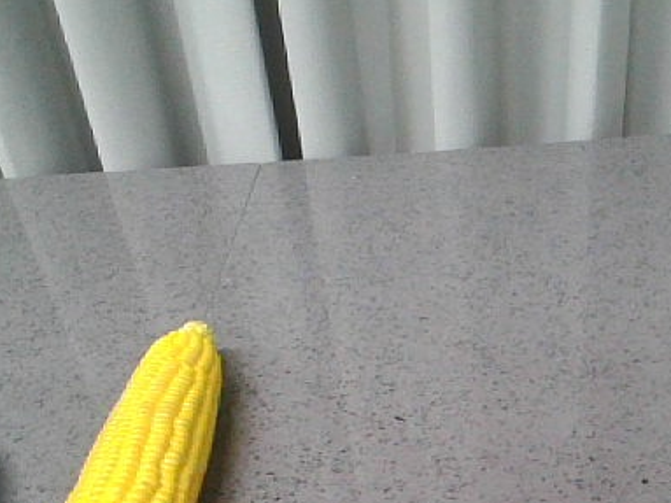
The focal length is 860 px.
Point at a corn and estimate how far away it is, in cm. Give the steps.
Location: (146, 454)
Endpoints: (99, 436), (201, 486)
Apparent span = √((201 - 99)² + (486 - 436)²) = 114 px
True span ≈ 4.9 cm
Distance from the camera = focal length × true span / apparent span = 860 × 4.9 / 114 = 37.0 cm
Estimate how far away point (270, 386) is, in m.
0.475
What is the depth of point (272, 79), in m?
0.720
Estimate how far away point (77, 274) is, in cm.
59.2
